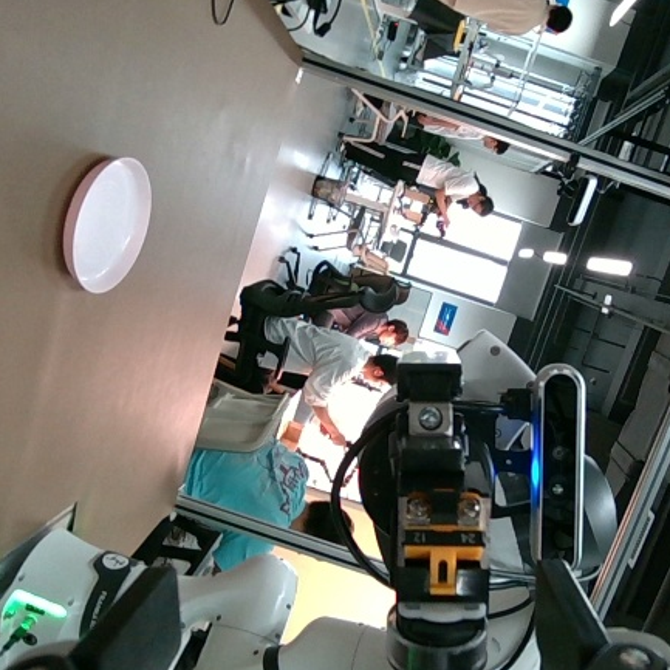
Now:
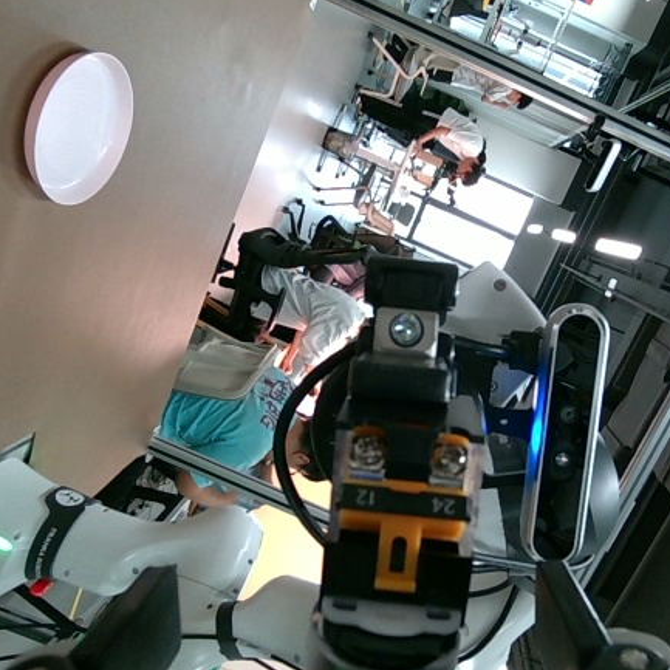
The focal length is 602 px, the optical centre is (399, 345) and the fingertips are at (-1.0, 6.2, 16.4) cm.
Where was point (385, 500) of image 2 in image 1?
[431, 537]
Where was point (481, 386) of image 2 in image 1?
[487, 436]
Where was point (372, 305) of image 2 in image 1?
[403, 397]
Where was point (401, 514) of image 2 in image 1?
[442, 545]
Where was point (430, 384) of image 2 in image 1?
[452, 459]
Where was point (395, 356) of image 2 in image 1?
[425, 438]
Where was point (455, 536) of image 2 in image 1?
[477, 556]
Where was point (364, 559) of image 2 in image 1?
[422, 575]
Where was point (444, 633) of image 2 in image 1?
[476, 618]
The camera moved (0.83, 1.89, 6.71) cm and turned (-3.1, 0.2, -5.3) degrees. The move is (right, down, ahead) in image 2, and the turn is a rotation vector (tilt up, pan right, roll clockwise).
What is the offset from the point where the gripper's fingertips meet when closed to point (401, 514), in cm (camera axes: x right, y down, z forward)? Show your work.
Match in image 1: (442, 545)
Lens distortion: small
Without the rotation = (442, 545) rotated by (3.1, -0.2, 5.3) degrees = (422, 512)
Shift in x = 422 − 401 = 21 px
Pixels from centre = 422 − 399 = 23 px
Depth = (focal length × move right − pixels from centre × move ahead) / shift = (602 × 0.83 − 23 × 6.71) / 21 = (499.66 − 154.33) / 21 = 345.33 / 21 = 16.4 cm
Right of the camera = (x − centre x) × depth / focal length = (401 − 399) × 16.4 / 602 = 0.1 cm
Down from the camera = (y − centre y) × depth / focal length = (514 − 345) × 16.4 / 602 = 4.6 cm
From the fingertips = (right, down, depth) − fingertips = (0.1, 4.6, 16.4) − (-1.0, 6.2, 16.4) = (1.1, -1.6, 0.0) cm
If I closed now, would that point be between the fingertips? maybe
